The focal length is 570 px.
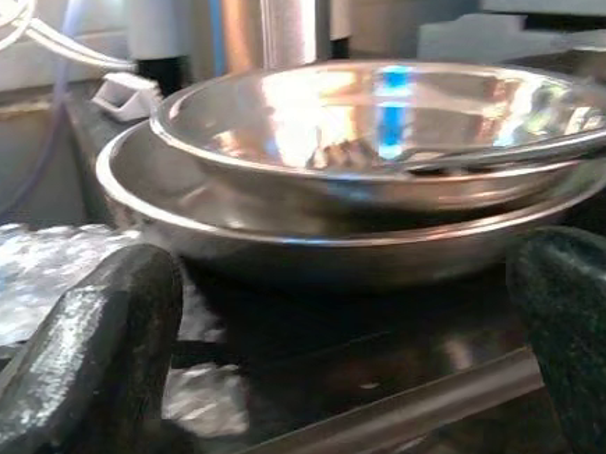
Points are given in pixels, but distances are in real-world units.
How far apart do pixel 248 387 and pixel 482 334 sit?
65 millimetres

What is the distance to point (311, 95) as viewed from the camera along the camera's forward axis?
9.17 inches

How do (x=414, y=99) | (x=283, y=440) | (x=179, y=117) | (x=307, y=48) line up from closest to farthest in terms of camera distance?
(x=283, y=440)
(x=179, y=117)
(x=414, y=99)
(x=307, y=48)

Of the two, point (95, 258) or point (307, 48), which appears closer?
point (95, 258)

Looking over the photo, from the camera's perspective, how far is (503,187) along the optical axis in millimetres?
135

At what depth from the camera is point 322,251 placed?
0.448 feet

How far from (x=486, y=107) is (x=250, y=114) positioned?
0.089 meters

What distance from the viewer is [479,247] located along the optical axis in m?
0.142

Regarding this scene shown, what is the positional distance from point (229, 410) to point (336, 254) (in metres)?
0.045

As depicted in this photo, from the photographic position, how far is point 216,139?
20.9 cm

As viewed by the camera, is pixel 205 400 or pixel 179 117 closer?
pixel 205 400

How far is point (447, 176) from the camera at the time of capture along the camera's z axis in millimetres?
133

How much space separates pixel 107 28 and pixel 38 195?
0.581 feet

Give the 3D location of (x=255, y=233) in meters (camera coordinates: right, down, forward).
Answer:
(-0.012, 0.001, 0.140)

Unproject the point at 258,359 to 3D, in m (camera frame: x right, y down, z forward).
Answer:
(-0.011, 0.033, 0.137)

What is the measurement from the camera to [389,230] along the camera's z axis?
145 millimetres

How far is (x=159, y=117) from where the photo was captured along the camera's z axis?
0.180m

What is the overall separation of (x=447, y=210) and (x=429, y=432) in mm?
53

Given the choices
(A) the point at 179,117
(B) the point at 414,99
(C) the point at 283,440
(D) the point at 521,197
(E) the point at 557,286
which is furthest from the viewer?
(B) the point at 414,99

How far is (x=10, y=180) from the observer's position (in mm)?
514

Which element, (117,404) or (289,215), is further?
(289,215)

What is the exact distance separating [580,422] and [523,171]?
6.7 centimetres

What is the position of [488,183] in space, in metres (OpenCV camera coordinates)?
(0.042, -0.010, 0.133)
